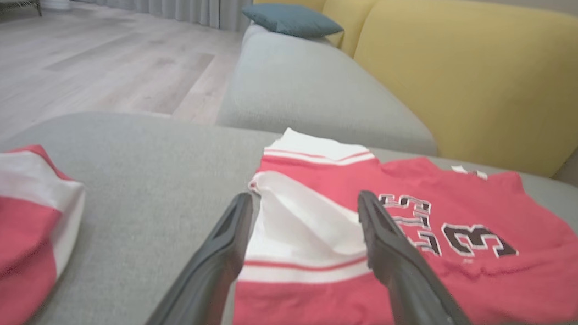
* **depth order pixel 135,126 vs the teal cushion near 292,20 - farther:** the teal cushion near 292,20
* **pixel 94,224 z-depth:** 8.8 in
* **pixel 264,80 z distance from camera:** 28.1 in
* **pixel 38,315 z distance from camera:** 6.3 in
